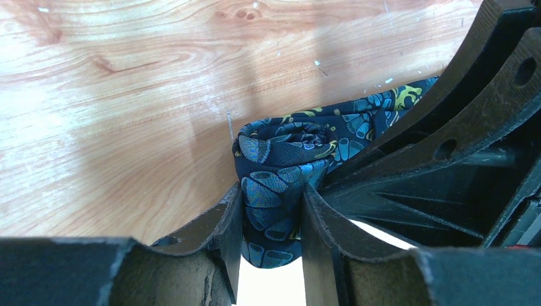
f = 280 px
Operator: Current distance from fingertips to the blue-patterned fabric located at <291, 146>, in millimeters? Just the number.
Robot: 32
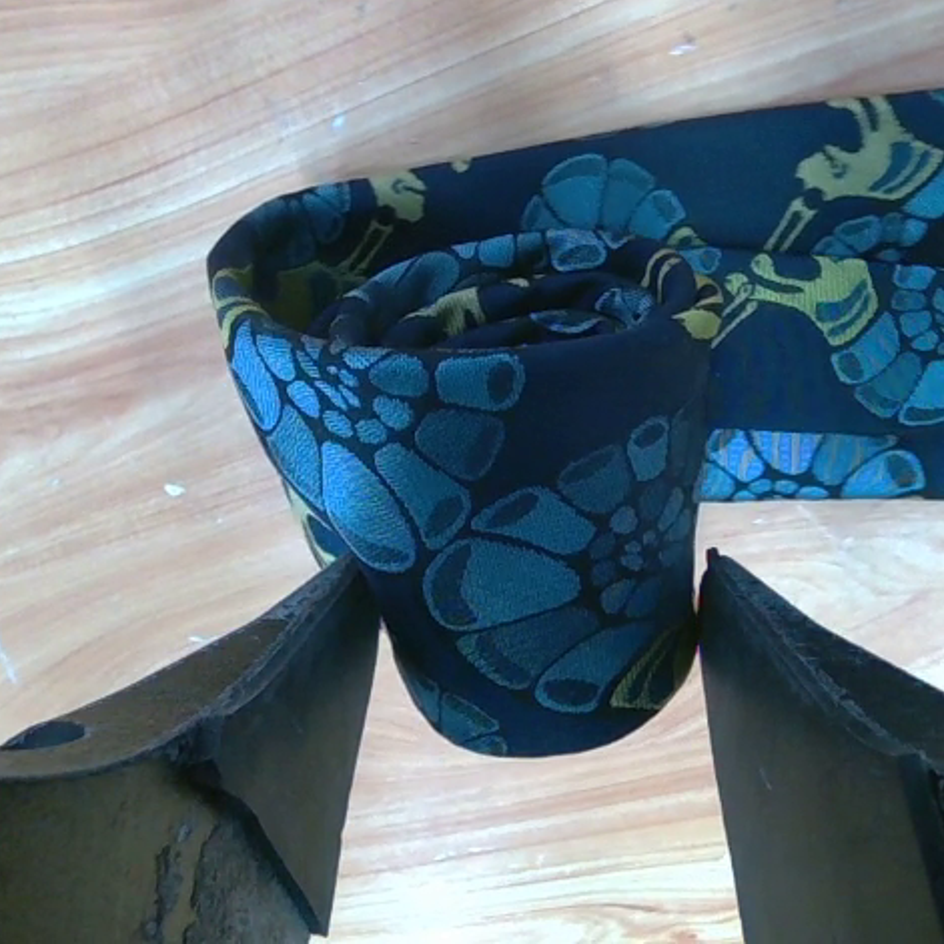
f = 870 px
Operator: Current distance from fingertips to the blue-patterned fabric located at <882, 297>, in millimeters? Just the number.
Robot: 77
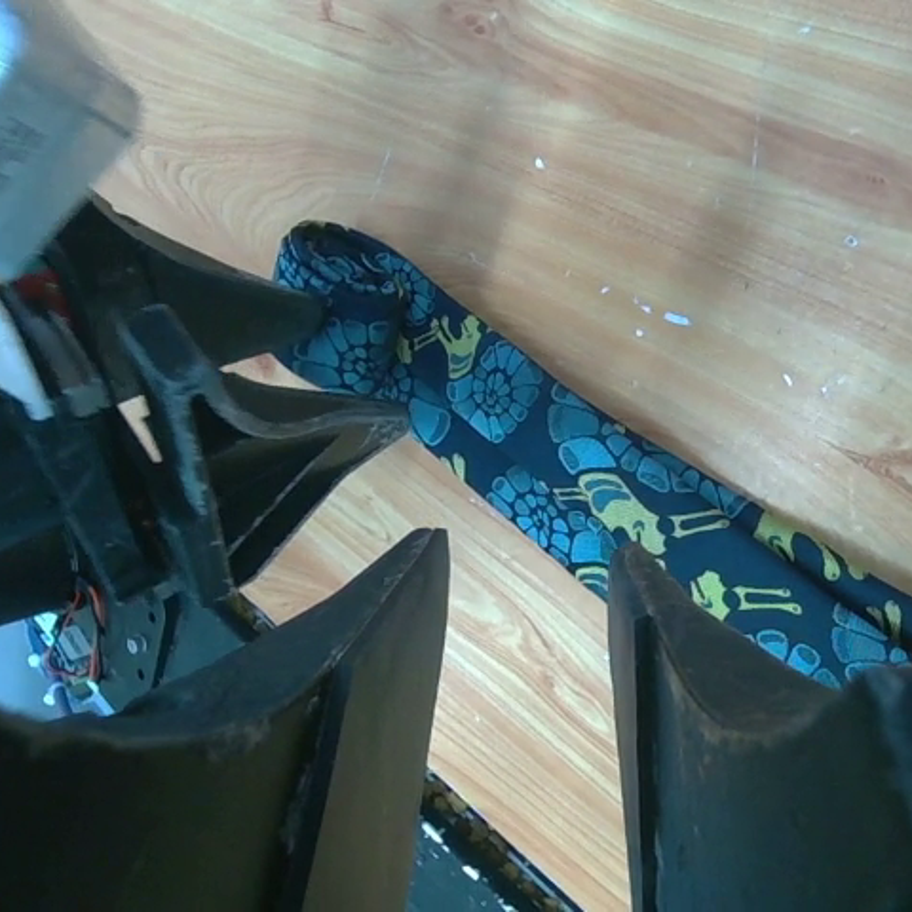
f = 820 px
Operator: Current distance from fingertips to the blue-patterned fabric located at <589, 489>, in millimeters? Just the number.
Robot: 107
